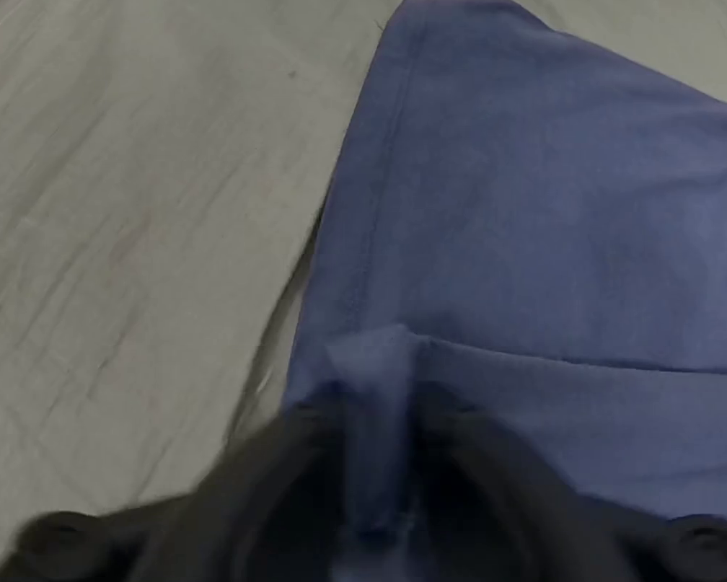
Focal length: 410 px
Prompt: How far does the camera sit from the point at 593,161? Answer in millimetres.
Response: That's 156 mm.

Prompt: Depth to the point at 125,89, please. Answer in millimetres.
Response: 159 mm from the camera.

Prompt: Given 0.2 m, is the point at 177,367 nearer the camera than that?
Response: yes

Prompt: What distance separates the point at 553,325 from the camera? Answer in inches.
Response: 5.9 in or so.

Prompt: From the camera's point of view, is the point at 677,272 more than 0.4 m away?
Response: no

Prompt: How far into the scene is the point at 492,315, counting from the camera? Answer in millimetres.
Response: Roughly 148 mm from the viewpoint.

